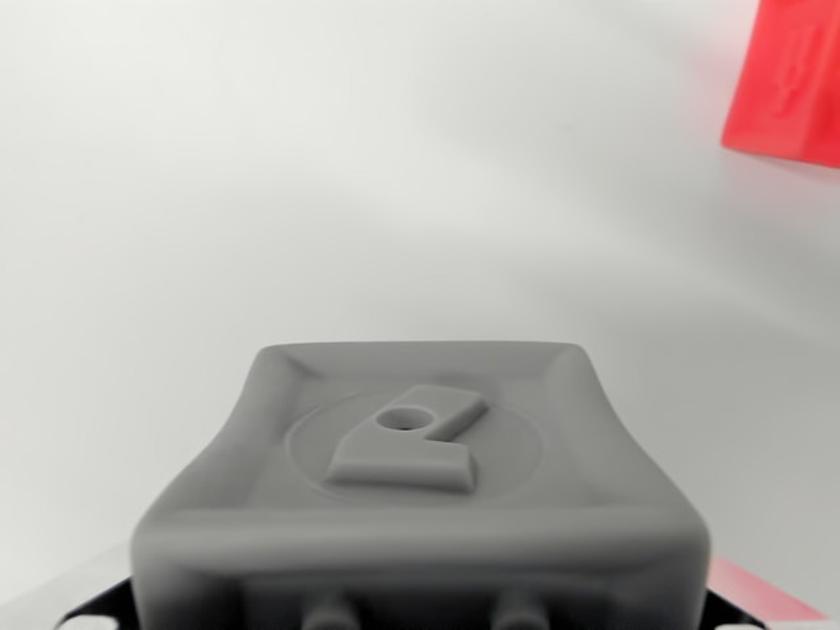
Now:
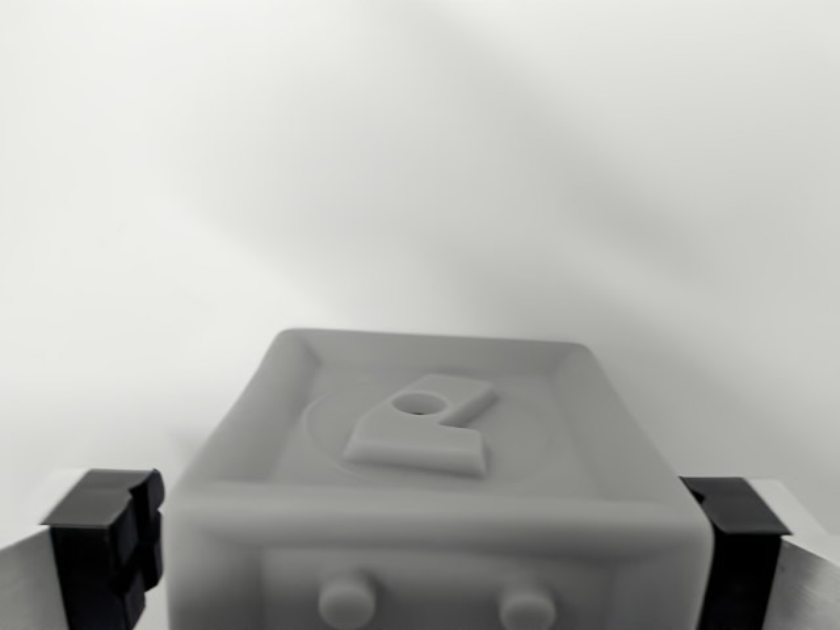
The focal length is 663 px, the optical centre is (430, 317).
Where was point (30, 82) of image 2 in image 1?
out of view
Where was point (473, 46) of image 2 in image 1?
[15, 315]
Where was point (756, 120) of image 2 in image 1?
[138, 322]
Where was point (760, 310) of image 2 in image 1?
[174, 395]
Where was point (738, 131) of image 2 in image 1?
[133, 328]
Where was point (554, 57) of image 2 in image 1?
[48, 313]
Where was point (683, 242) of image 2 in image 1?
[130, 374]
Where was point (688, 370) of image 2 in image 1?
[155, 425]
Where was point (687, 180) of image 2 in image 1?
[121, 349]
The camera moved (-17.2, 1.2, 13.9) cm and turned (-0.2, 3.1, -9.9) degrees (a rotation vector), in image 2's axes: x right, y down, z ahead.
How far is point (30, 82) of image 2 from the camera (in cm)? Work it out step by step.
Same point in image 1: out of view, so can't triangulate
Estimated depth ≈ 10.3 cm
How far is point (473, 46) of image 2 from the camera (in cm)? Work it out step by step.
Same point in image 1: (15, 315)
Lens distortion: small
Corrected for the turn = (15, 315) rotated by (0.2, -3.1, 9.9) degrees = (-30, 235)
Shift in x = -30 - 473 = -503 px
Pixels from centre = -30 - 430 = -460 px
Depth = (focal length * move right - pixels from centre * move ahead) / shift = (663 * (-17.2) - (-460) * 13.9) / (-503) = (-11403.6 - (-6394)) / (-503) = -5009.6 / (-503) = 10.0 cm
